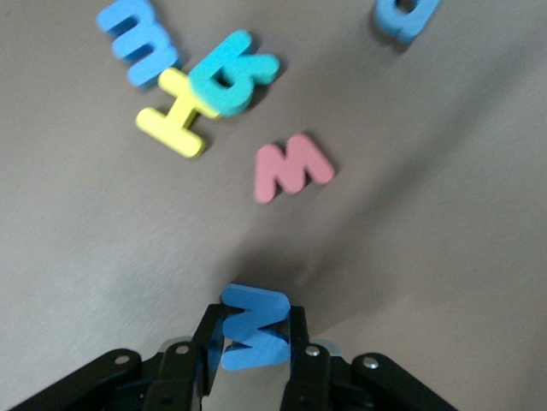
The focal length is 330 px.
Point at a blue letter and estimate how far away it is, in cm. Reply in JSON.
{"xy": [143, 44], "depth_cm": 14.7}
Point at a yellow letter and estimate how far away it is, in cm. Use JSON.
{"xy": [167, 128], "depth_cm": 14.7}
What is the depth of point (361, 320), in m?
0.16
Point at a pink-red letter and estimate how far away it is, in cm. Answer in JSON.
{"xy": [276, 167], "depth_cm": 14.7}
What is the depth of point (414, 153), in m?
0.15
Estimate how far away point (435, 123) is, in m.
0.15
